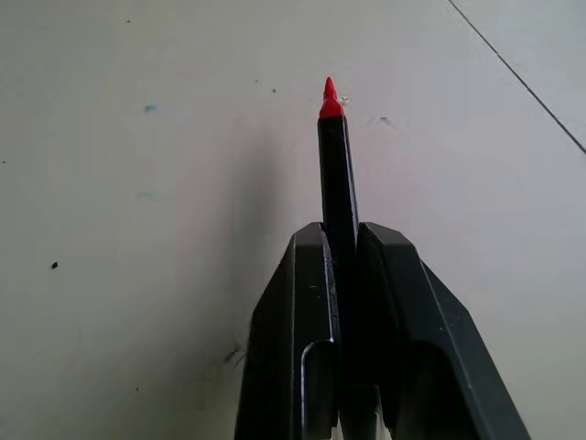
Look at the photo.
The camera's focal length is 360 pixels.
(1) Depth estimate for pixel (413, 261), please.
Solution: approx. 0.069 meters
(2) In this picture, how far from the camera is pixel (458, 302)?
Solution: approx. 0.065 meters
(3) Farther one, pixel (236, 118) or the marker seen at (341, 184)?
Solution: pixel (236, 118)
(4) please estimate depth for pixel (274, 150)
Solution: approx. 0.155 meters
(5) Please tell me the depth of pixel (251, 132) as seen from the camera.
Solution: approx. 0.158 meters
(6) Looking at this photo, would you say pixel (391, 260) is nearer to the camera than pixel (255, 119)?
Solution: yes
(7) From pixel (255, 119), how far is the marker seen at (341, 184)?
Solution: approx. 0.082 meters
